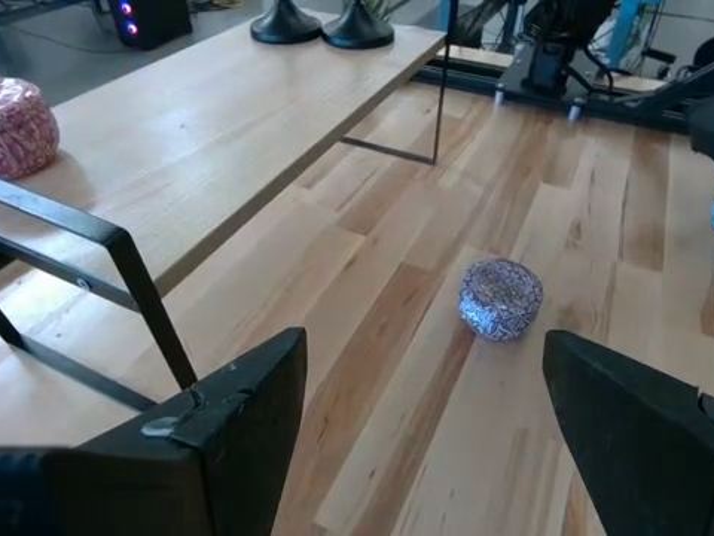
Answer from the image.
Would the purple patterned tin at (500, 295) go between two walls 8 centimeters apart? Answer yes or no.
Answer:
yes
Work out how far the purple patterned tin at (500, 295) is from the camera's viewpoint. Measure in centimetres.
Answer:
36.3 centimeters
